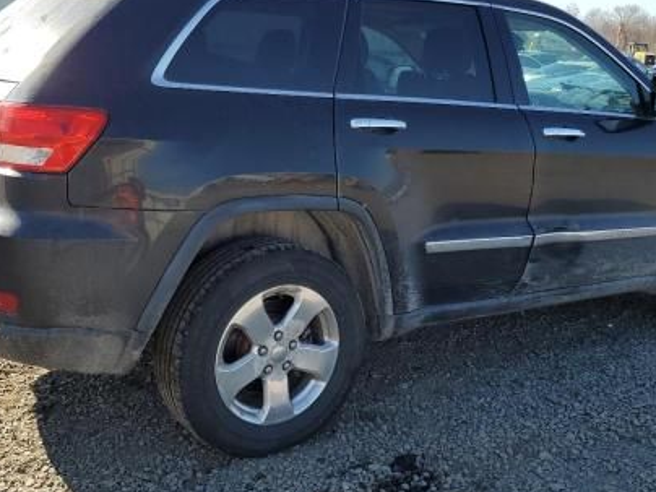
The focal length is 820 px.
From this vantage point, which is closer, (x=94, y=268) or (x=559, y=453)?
(x=94, y=268)

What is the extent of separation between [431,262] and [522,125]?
31.3 inches

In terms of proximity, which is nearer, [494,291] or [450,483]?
[450,483]

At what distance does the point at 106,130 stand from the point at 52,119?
175 mm

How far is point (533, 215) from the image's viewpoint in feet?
12.6

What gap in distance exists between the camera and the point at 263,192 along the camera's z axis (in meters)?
3.08

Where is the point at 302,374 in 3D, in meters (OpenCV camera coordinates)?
(-0.10, 0.52, 3.38)

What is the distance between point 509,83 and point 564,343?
5.33ft

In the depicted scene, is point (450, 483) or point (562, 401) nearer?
point (450, 483)

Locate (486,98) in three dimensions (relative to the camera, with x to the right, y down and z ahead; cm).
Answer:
(73, -68, 371)

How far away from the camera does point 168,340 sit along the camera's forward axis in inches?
120

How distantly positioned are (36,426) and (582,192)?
2712 millimetres

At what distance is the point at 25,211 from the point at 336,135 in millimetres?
1186

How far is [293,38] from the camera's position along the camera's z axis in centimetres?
326

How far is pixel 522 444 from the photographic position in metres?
3.48

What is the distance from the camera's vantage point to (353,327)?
11.1ft

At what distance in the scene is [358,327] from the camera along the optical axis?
3389 millimetres

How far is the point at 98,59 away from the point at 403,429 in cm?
197

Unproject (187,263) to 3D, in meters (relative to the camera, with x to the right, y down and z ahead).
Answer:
(-0.50, 0.06, 2.97)

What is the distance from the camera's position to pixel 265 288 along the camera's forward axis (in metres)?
3.11

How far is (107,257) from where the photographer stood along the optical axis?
2825mm
